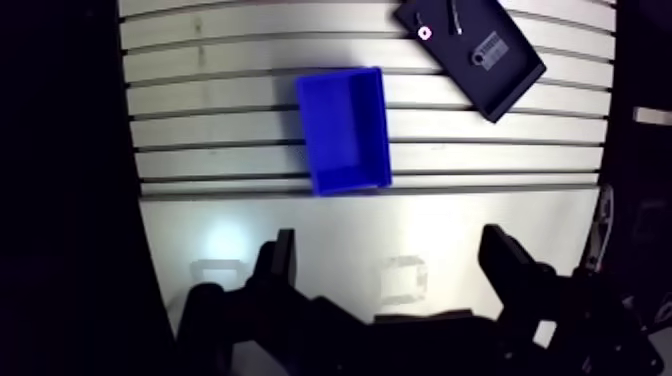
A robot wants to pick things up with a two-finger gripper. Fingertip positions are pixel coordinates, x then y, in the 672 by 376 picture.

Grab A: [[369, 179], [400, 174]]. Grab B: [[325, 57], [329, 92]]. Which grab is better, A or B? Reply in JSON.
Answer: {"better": "B", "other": "off_balance"}

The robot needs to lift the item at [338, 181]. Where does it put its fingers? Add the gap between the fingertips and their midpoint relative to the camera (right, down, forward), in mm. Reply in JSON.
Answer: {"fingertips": [[358, 117], [397, 105]], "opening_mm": 53, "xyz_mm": [73, -103, 485]}

